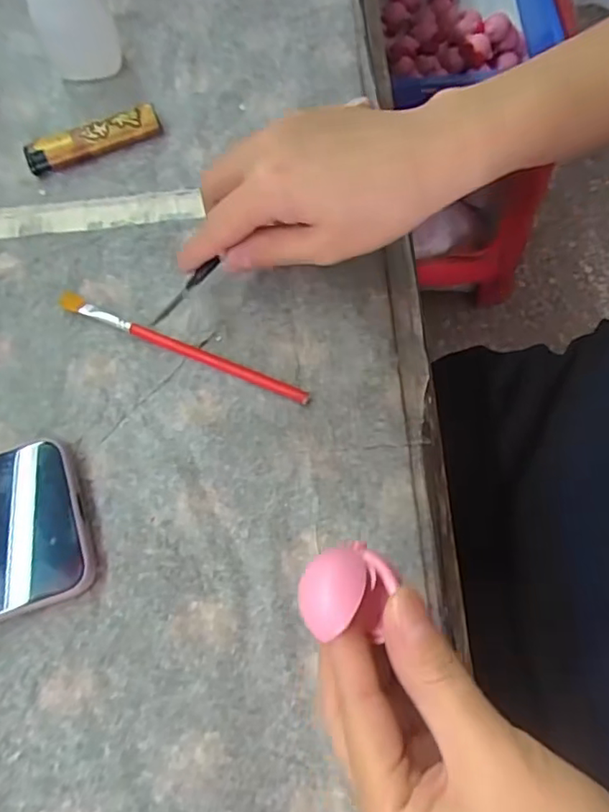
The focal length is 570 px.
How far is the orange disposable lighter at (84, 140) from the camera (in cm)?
33.9
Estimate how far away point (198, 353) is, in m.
0.295
